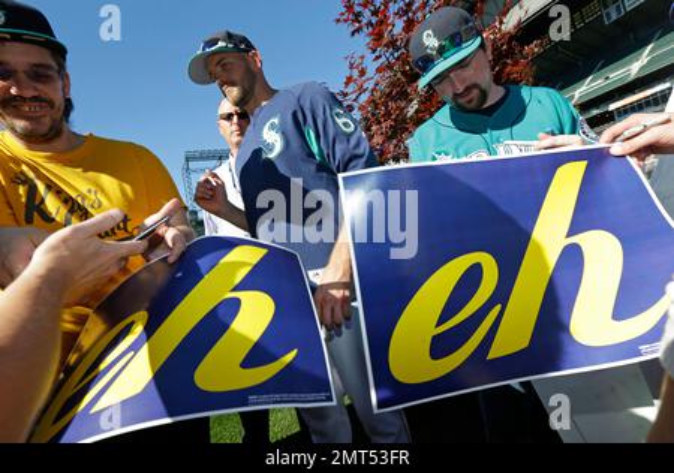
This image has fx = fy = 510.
**Question:** Is the man with beard @ (471, 138) in excess of 200 centimetres from the lens? Return a boolean.
**Answer:** false

**Question:** Is the blue baseball cap @ (442, 42) in excess of 70 centimetres from the lens? Return a boolean.
**Answer:** true

**Question:** Is pixel (283, 165) in excess of 250 centimetres from the lens? Return a boolean.
**Answer:** false

**Question:** Is pixel (339, 150) in excess of 58 centimetres from the lens? Return a boolean.
**Answer:** true

**Question:** Is pixel (631, 397) in excess of 200 centimetres from the lens? Return a boolean.
**Answer:** false

**Question:** Is pixel (5, 144) in excess of 200 centimetres from the lens? Return a boolean.
**Answer:** false

